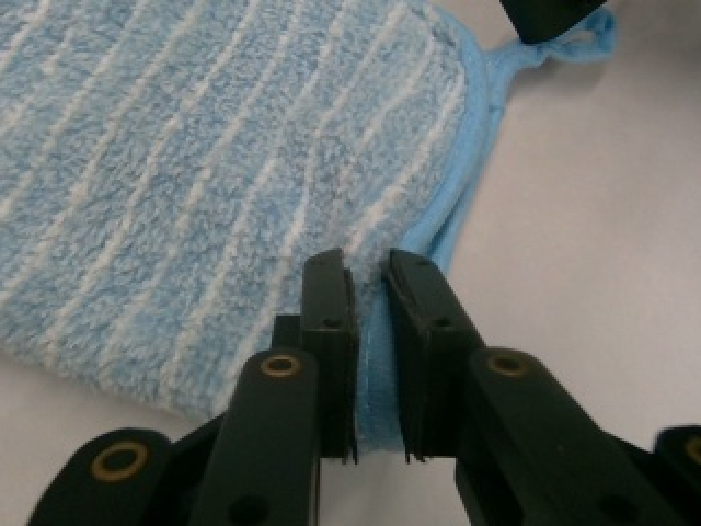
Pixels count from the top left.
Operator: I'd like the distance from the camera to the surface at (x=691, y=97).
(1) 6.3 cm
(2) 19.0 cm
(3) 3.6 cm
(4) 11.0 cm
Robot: 2
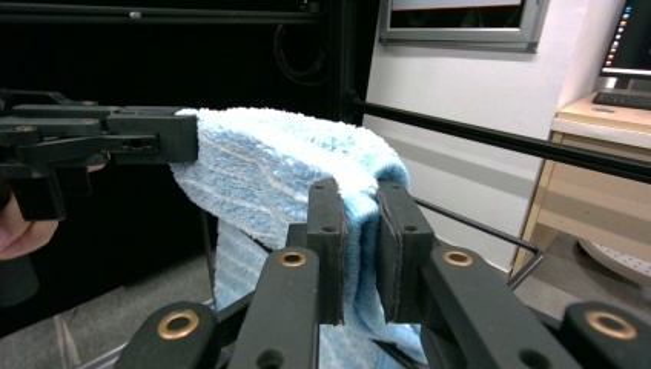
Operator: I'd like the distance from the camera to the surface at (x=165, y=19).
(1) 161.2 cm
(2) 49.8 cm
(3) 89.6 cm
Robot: 3
